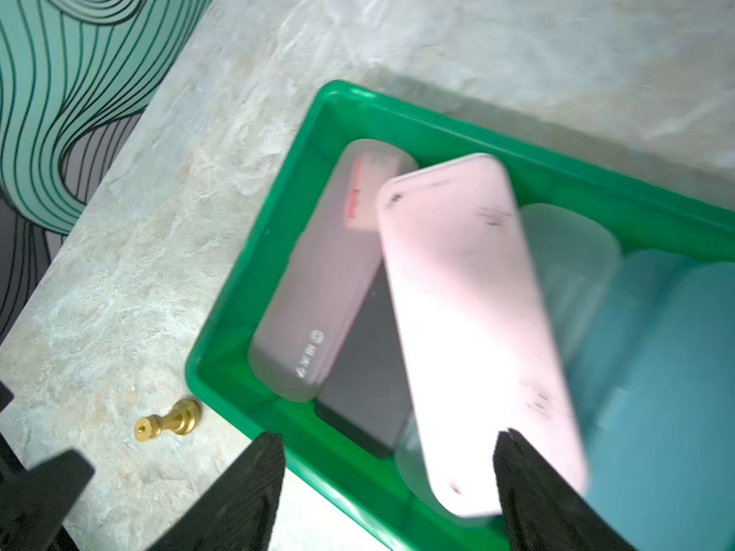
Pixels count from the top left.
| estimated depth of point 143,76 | 365 mm. |
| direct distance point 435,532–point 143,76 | 498 mm. |
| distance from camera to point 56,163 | 386 mm. |
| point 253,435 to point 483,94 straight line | 301 mm. |
